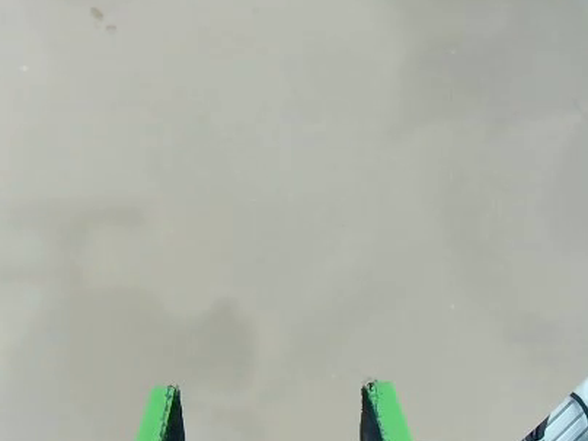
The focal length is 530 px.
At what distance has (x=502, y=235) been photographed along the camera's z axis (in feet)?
1.143

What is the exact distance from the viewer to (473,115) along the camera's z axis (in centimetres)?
33.6

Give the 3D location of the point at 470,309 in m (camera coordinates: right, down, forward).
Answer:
(0.123, 0.059, 0.349)

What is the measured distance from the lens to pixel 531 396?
36.8 centimetres

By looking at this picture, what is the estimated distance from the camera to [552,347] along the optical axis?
367 mm

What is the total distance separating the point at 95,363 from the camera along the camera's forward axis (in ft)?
0.999

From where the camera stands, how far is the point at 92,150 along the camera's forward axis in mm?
294

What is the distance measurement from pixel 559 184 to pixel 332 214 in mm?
176

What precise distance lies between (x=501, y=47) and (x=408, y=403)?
25.7 cm

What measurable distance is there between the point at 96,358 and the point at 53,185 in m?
0.111

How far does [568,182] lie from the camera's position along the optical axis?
1.167 ft

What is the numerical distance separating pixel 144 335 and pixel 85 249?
64mm

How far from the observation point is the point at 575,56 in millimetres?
349

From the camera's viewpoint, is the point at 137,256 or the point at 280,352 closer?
the point at 137,256

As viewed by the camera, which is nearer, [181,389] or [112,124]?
[112,124]

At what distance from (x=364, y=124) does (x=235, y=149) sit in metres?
0.081

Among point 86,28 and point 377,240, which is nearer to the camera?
point 86,28

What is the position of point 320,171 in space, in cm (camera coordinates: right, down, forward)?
(1.7, -3.0, 32.0)

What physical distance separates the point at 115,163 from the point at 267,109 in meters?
0.095

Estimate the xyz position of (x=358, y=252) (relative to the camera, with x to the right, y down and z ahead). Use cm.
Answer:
(4.1, 2.0, 33.0)

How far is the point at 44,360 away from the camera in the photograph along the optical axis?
29.8cm
